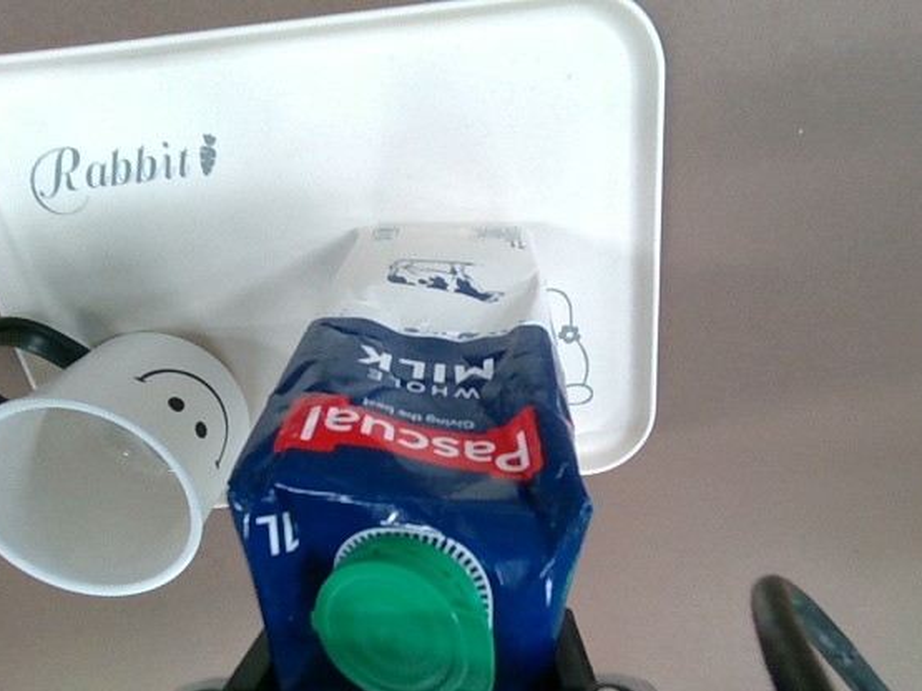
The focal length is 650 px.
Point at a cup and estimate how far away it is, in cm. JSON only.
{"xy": [92, 477], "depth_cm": 29.8}
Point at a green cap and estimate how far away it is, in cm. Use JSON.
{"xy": [399, 615], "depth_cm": 11.3}
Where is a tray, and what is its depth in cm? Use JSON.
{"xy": [173, 183], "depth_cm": 28.0}
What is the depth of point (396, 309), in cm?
19.3
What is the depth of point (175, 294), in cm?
30.2
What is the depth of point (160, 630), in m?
0.402
